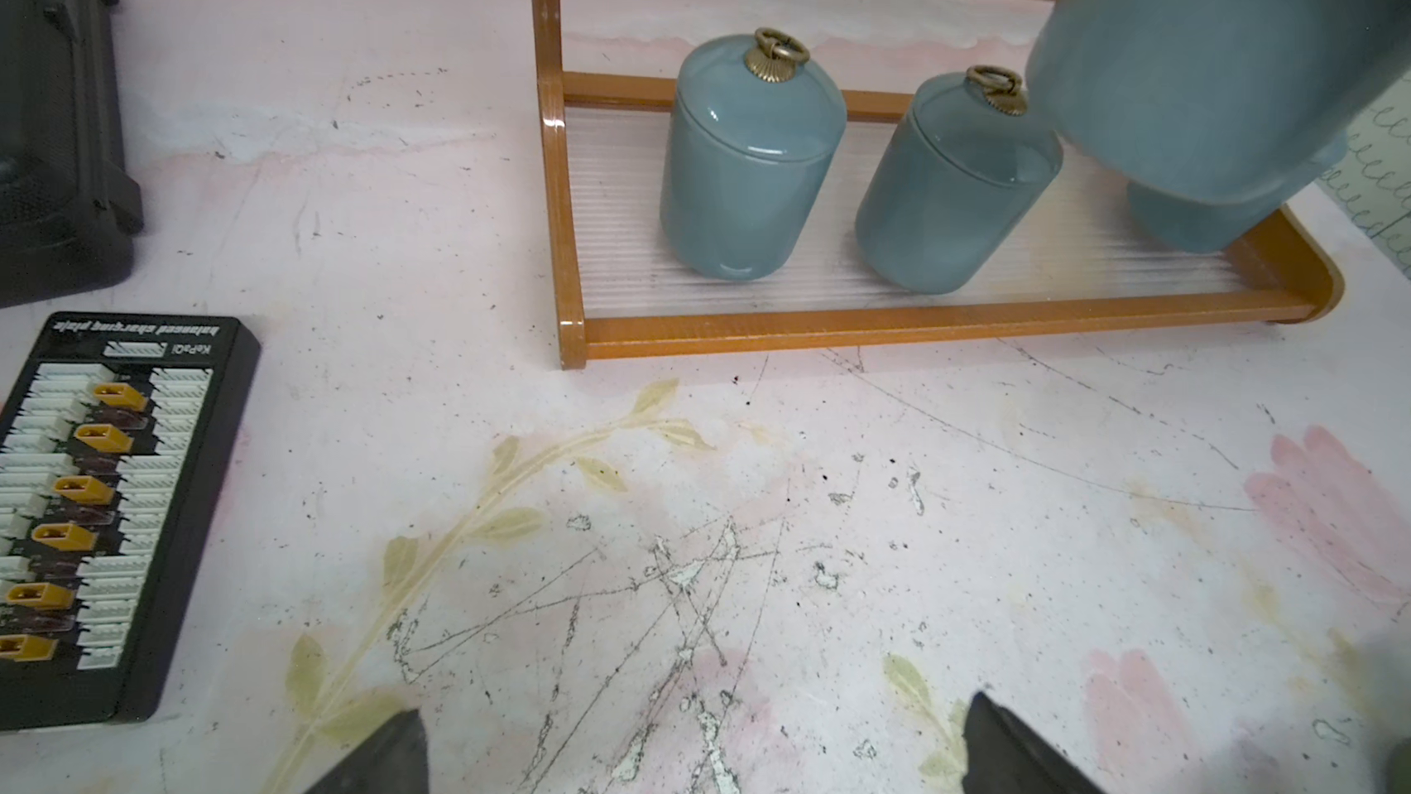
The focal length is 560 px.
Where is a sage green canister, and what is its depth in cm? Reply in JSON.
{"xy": [758, 104], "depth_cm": 22.3}
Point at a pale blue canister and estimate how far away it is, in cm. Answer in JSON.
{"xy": [1188, 225], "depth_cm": 35.8}
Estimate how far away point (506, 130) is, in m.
0.334
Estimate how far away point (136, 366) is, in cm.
21.7
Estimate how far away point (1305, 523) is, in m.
0.315
